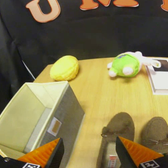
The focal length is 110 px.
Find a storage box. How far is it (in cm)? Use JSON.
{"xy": [38, 119], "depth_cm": 40.8}
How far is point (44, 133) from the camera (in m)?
0.180
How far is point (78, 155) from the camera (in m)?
0.297
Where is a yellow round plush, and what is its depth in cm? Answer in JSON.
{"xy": [64, 68], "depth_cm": 52.5}
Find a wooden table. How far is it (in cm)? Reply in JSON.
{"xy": [99, 103], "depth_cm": 43.4}
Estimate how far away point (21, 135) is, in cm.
31.6
